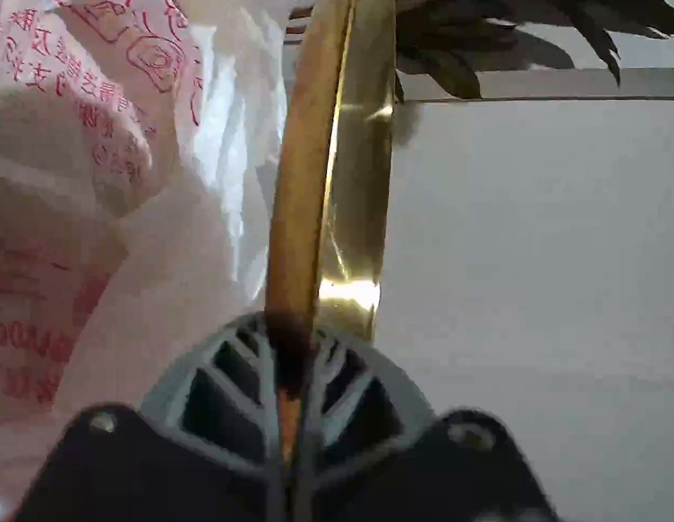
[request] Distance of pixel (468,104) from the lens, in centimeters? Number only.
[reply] 156.1
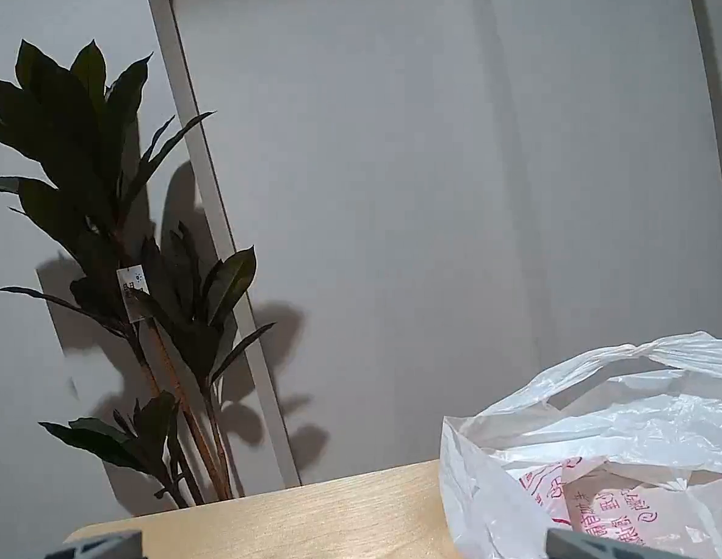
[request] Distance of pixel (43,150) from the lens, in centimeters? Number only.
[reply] 120.3
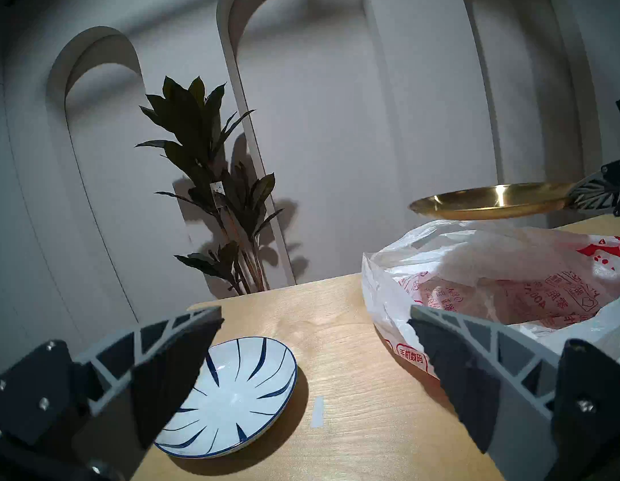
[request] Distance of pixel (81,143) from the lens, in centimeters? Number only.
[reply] 169.0
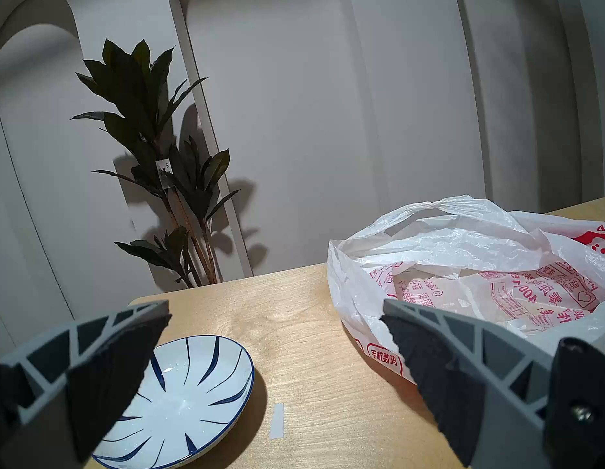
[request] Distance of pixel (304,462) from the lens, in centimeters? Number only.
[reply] 27.1
